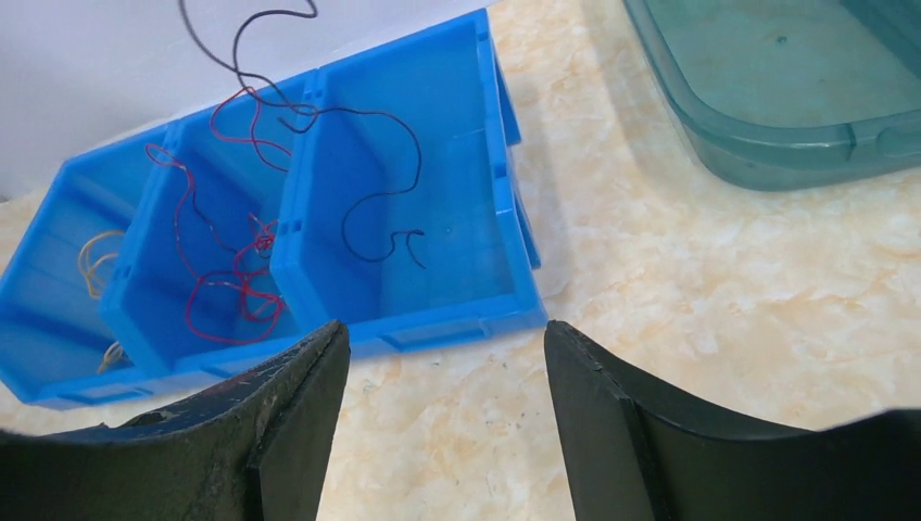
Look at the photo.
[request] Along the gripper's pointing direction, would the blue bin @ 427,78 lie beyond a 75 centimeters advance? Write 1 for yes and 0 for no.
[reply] 0
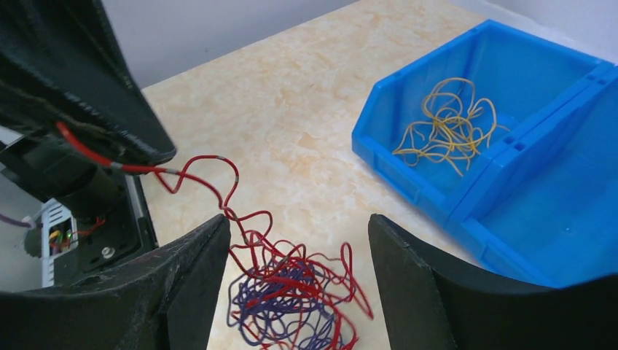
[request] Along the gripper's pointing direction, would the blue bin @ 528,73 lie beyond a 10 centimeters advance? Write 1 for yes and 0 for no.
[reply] 1
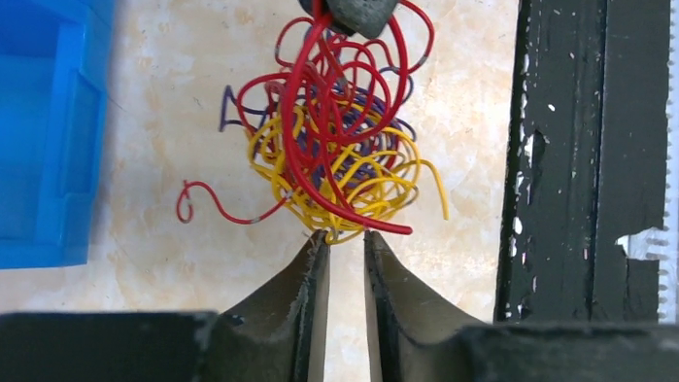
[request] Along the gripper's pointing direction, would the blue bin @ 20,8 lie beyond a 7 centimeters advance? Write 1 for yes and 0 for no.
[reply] 1
